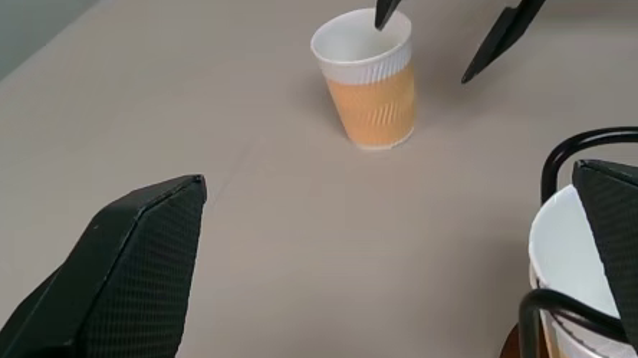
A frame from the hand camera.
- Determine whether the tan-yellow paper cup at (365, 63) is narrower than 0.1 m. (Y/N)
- Y
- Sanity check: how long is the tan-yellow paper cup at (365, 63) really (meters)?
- 0.100 m
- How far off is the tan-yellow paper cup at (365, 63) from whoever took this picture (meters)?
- 0.372 m
